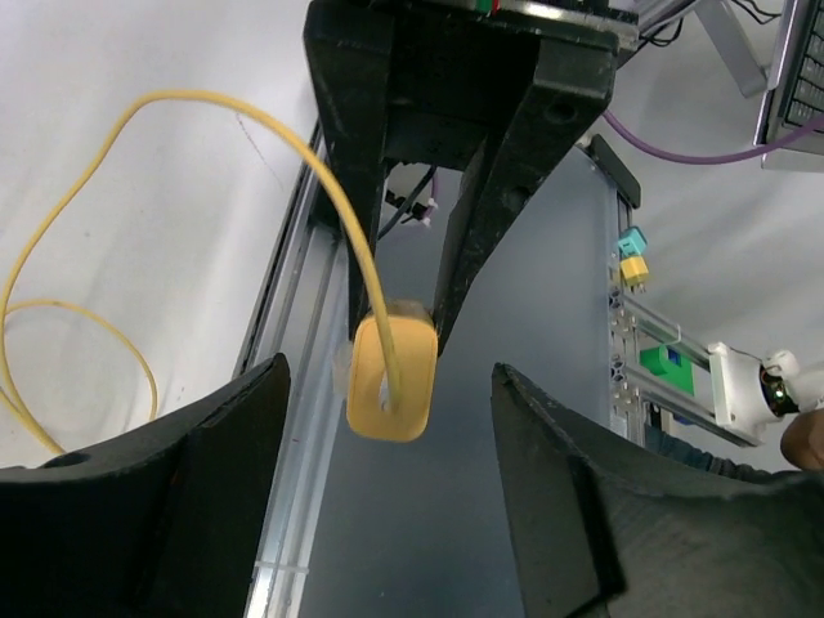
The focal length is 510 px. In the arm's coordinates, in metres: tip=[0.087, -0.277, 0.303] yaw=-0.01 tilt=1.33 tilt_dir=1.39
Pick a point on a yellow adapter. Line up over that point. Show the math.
Yellow adapter: pixel (374, 419)
Going straight down, the gripper lands at: (357, 385)
Offset right in the picture ≈ 0.009 m
Offset up in the picture ≈ -0.009 m
Picture right, in the arm's axes = (cos(yaw), sin(yaw)) = (cos(-0.01), sin(-0.01)) = (1.000, -0.010)
Picture up, in the arm's axes = (-sin(yaw), cos(yaw)) = (0.010, 1.000)
Move = offset right · picture right + offset up · picture up = 0.009 · (1.000, -0.010) + (-0.009) · (0.010, 1.000) = (0.009, -0.009) m
New position = tip + move = (0.087, -0.277) + (0.009, -0.009) = (0.096, -0.286) m
Length of the move = √(0.009² + (-0.009)²) = 0.013 m
Lined up to begin with (within 0.02 m)? 0.013 < 0.02, so yes
